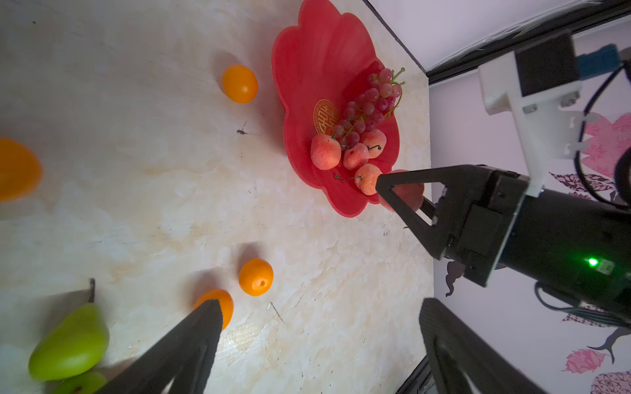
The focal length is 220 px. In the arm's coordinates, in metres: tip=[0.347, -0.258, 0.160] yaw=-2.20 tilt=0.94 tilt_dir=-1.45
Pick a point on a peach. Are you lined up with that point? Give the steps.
Peach: at (325, 146)
Spot straight below the gripper: (199, 263)
Error right in the picture ≈ 0.121 m
Error up in the picture ≈ 0.117 m
Picture right, in the arm's axes = (cos(yaw), sin(yaw)) = (cos(-2.20), sin(-2.20)) = (-0.589, -0.808)
Picture up, in the arm's axes = (-sin(yaw), cos(yaw)) = (0.808, -0.589)
Move = error right × picture right + error up × picture up = 0.121 × (-0.589, -0.808) + 0.117 × (0.808, -0.589) = (0.023, -0.167) m
Goal = tip + move = (0.347, -0.258) + (0.023, -0.167) = (0.370, -0.425) m
Distance to move = √(0.023² + (-0.167)²) = 0.169 m
Lined up (within 0.02 m)? 0.169 ≥ 0.02, so no
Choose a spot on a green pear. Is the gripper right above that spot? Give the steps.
Green pear: at (73, 348)
Spot straight below the gripper: (199, 263)
Error right in the picture ≈ -0.072 m
Error up in the picture ≈ -0.030 m
Picture right, in the arm's axes = (cos(yaw), sin(yaw)) = (cos(-2.20), sin(-2.20)) = (-0.589, -0.808)
Picture up, in the arm's axes = (-sin(yaw), cos(yaw)) = (0.808, -0.589)
Move = error right × picture right + error up × picture up = -0.072 × (-0.589, -0.808) + (-0.030) × (0.808, -0.589) = (0.018, 0.076) m
Goal = tip + move = (0.347, -0.258) + (0.018, 0.076) = (0.365, -0.182) m
Distance to move = √(0.018² + 0.076²) = 0.078 m
Lined up (within 0.02 m)? 0.078 ≥ 0.02, so no
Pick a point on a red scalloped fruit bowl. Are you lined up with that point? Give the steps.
Red scalloped fruit bowl: at (325, 60)
Spot straight below the gripper: (199, 263)
Error right in the picture ≈ 0.147 m
Error up in the picture ≈ 0.245 m
Picture right, in the arm's axes = (cos(yaw), sin(yaw)) = (cos(-2.20), sin(-2.20)) = (-0.589, -0.808)
Picture up, in the arm's axes = (-sin(yaw), cos(yaw)) = (0.808, -0.589)
Move = error right × picture right + error up × picture up = 0.147 × (-0.589, -0.808) + 0.245 × (0.808, -0.589) = (0.111, -0.263) m
Goal = tip + move = (0.347, -0.258) + (0.111, -0.263) = (0.458, -0.521) m
Distance to move = √(0.111² + (-0.263)²) = 0.285 m
Lined up (within 0.02 m)? 0.285 ≥ 0.02, so no
